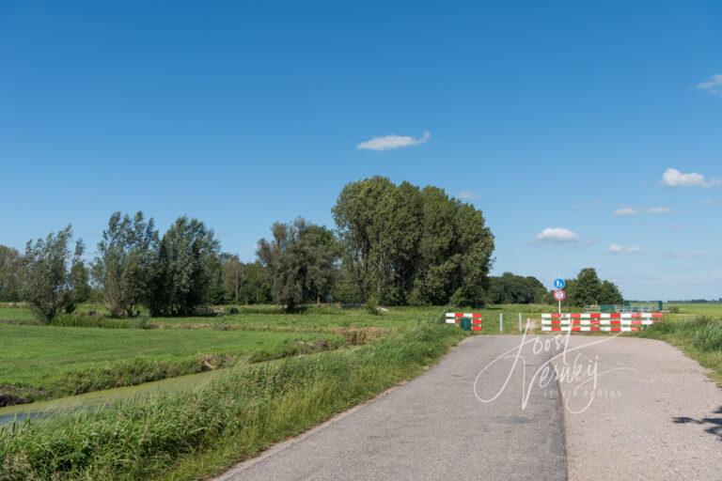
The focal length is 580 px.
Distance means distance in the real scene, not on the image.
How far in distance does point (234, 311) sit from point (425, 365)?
2079 inches

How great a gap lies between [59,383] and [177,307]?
5024 centimetres

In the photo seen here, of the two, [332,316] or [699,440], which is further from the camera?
[332,316]

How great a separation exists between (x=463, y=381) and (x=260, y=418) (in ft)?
18.0

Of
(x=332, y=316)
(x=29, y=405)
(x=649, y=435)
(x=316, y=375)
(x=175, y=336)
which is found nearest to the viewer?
(x=649, y=435)

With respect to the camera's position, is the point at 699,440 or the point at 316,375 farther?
the point at 316,375

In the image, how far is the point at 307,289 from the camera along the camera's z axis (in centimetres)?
6606

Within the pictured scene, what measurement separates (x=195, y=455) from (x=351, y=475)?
2.05m

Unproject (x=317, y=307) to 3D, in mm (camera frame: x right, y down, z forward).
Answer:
(-4994, 7679, 66250)

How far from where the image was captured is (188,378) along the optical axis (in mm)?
20141

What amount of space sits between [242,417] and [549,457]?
13.2 ft

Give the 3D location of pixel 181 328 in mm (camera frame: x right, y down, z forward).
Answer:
(-13607, 6679, 44062)

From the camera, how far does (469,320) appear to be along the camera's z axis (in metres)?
27.5

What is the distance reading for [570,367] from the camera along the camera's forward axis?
567 inches

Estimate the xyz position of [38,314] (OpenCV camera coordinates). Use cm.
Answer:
(-2671, 610, 4797)

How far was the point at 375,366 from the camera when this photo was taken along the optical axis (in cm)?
1295

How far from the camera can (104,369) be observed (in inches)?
747

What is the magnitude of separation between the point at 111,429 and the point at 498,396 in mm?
6631

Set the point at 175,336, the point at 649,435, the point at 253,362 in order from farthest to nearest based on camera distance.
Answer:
the point at 175,336 > the point at 253,362 > the point at 649,435

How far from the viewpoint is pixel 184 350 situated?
25.3 meters

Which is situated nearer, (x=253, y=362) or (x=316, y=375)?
(x=316, y=375)

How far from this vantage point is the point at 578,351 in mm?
18531

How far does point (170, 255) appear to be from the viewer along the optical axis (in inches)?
2562
